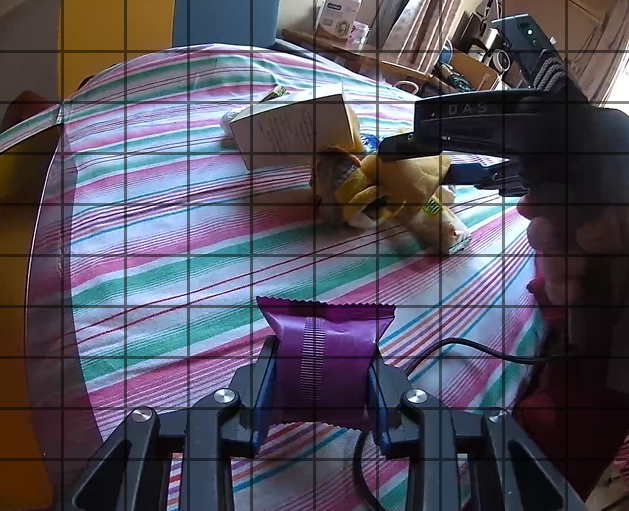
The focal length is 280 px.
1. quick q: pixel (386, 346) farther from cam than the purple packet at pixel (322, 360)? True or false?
True.
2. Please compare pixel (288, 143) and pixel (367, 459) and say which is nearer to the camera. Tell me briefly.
Pixel (367, 459), it seems.
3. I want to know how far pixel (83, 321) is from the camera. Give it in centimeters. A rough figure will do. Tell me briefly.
It's about 13 centimeters away.
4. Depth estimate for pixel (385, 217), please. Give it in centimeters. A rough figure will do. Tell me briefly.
Pixel (385, 217) sits about 22 centimeters away.
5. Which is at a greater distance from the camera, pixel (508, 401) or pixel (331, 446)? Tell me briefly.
That's pixel (508, 401).
